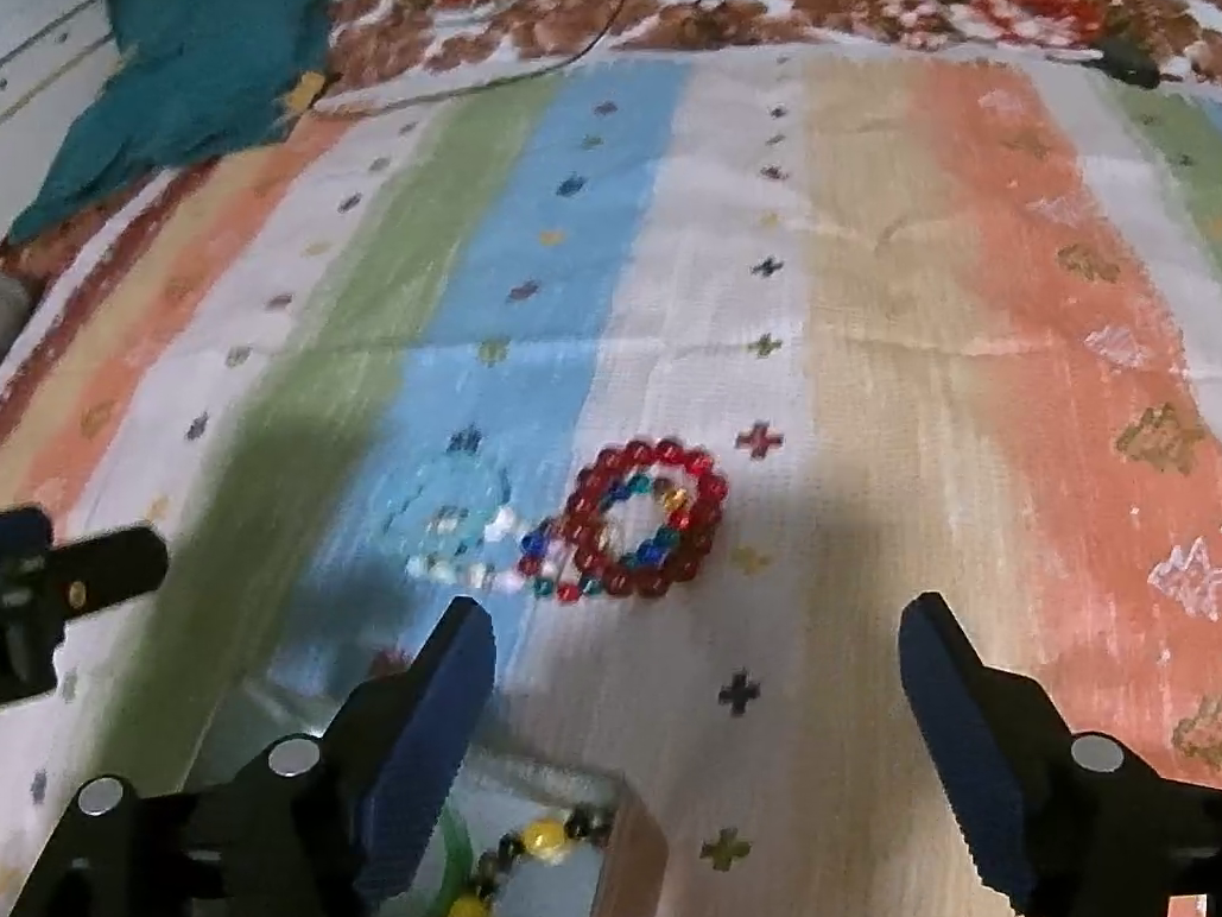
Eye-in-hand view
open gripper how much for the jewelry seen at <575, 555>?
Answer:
7.7 cm
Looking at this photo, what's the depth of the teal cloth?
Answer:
66.1 cm
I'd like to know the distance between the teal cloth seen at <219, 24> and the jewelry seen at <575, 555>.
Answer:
88.3 cm
